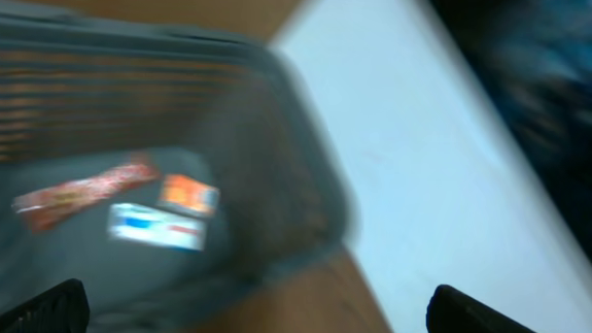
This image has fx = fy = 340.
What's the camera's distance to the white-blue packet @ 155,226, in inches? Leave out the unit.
20.6
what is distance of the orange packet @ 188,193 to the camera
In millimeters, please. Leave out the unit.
579
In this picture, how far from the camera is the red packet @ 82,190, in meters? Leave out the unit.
0.484
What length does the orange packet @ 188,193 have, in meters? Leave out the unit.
0.093
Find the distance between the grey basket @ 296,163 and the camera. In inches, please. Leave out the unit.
18.0
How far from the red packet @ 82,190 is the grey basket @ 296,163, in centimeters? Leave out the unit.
31.0
